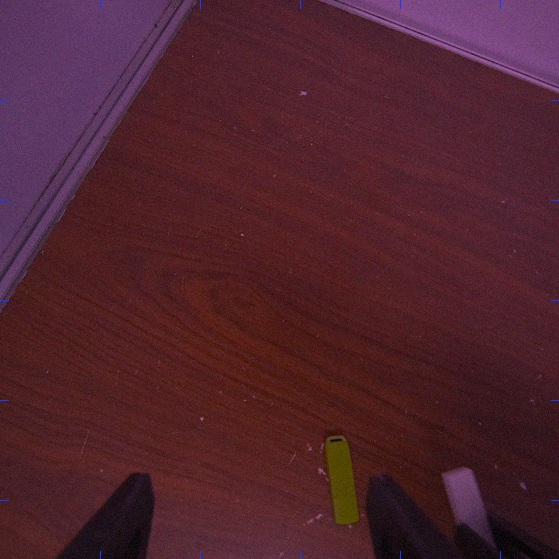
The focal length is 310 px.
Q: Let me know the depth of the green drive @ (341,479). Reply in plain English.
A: In this image, the depth of the green drive @ (341,479) is roughly 24.0 centimeters.
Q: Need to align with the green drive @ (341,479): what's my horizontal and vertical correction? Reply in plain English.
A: The planar move that aligns the end effector with the green drive @ (341,479) is 6.1 centimeters to the right and 13.8 centimeters down.
